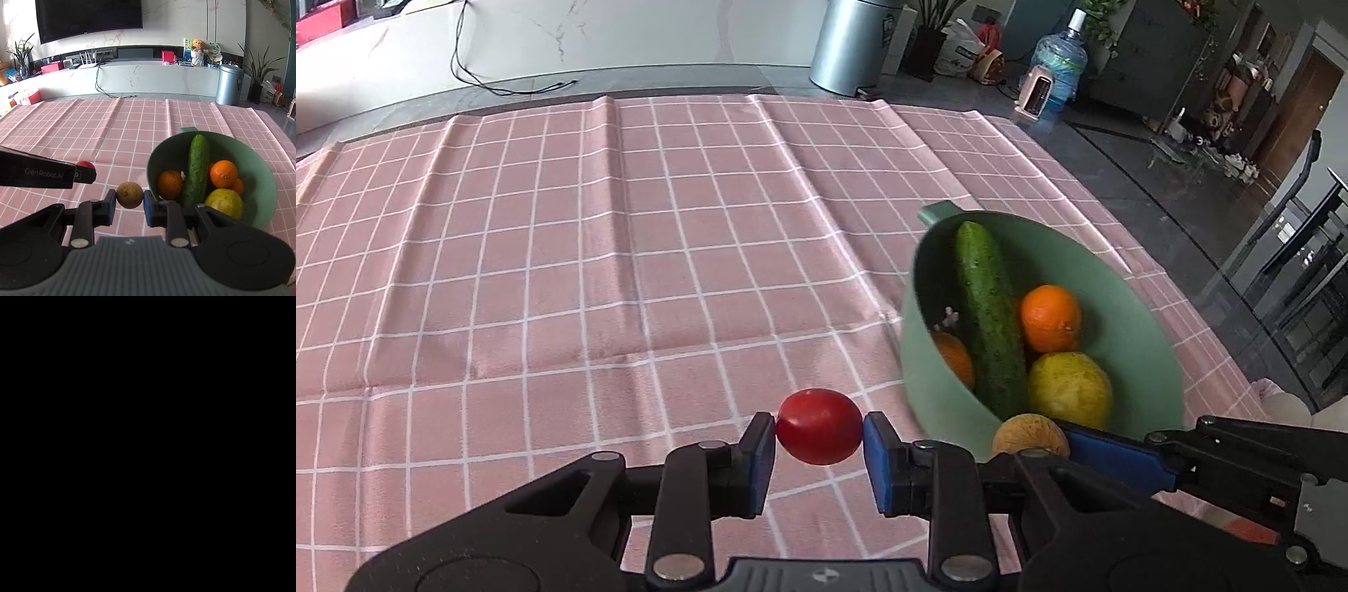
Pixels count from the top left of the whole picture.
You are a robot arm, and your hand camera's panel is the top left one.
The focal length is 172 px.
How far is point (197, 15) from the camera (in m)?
1.248
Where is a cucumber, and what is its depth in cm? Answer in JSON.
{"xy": [197, 168], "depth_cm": 24.0}
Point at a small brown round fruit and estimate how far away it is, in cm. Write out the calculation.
Pixel: (129, 195)
Opposite edges: (129, 181), (129, 209)
Apparent span = 209 - 181 = 28 px
True span ≈ 2.3 cm
Distance = focal length · true span / apparent span = 172 · 2.3 / 28 = 14.1 cm
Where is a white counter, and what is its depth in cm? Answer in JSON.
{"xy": [155, 77], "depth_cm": 158.1}
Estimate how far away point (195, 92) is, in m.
1.607
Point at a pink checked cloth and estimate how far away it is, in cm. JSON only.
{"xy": [87, 127], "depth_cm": 46.2}
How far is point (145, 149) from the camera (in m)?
0.375
